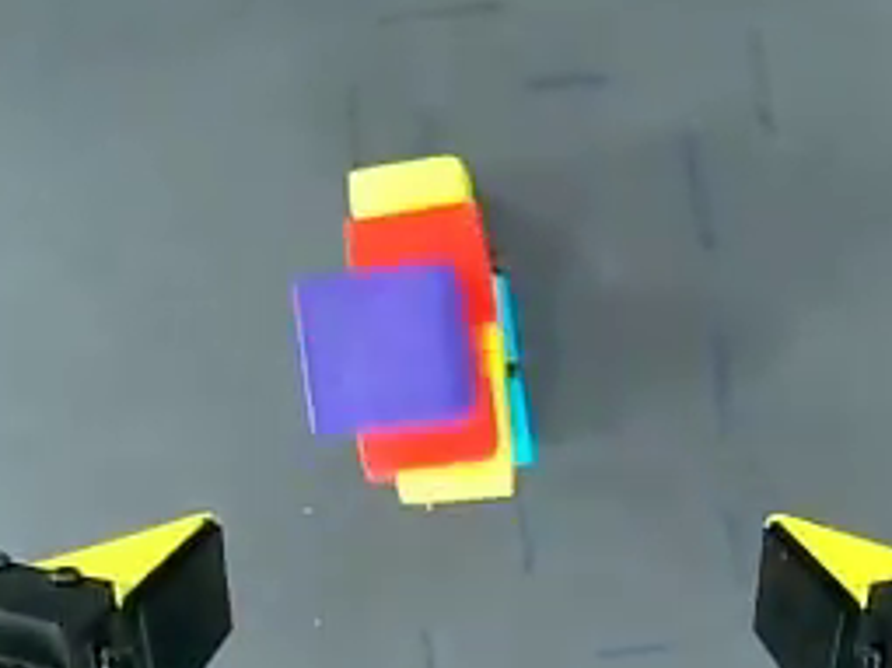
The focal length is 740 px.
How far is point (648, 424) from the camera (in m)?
0.277
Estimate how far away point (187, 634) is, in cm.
9.4
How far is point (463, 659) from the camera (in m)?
0.274
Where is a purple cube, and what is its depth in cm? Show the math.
Pixel: (383, 330)
Edges: (304, 361), (469, 335)
Apparent size = sqrt((469 - 304)^2 + (361 - 335)^2) = 167 px
True size ≈ 3.3 cm
Distance = focal length * true size / apparent size = 740 * 3.3 / 167 = 14.6 cm
